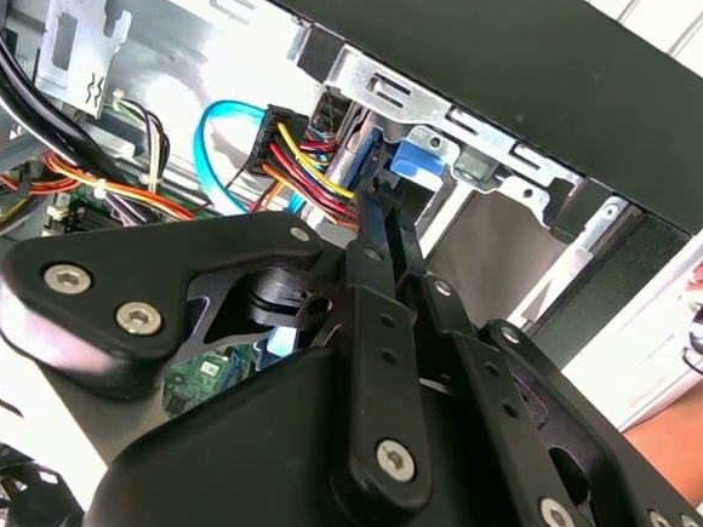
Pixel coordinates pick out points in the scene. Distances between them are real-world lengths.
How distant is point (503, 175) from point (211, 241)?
0.102 metres

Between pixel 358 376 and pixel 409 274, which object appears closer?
pixel 358 376

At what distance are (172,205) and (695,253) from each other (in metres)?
0.358

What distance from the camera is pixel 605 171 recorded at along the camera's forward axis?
0.138m

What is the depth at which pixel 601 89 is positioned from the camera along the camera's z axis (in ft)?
0.416

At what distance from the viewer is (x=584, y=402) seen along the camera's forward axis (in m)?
0.104

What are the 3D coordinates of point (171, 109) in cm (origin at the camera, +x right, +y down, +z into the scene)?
(-11.6, -9.9, 30.4)

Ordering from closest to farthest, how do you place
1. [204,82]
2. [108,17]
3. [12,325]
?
[12,325], [108,17], [204,82]

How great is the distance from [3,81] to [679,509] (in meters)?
0.239

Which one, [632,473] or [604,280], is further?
[604,280]

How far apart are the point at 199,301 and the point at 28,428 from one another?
0.033 metres

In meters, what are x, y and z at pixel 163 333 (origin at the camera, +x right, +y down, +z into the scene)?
(-0.028, 0.010, 0.070)

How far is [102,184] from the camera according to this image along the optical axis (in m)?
0.221

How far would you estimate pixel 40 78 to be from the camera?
0.238m

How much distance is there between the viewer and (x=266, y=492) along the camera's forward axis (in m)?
0.060

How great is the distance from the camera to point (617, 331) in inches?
15.14

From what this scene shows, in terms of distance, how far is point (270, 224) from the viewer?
4.33 inches

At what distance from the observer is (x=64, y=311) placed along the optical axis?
0.065m

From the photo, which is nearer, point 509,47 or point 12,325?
point 12,325

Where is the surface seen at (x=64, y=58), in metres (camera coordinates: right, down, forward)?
(-0.143, -0.102, 0.233)

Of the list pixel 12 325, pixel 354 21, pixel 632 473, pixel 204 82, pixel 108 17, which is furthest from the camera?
pixel 204 82

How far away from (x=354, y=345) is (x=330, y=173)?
10.1cm

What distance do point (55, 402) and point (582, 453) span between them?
93mm
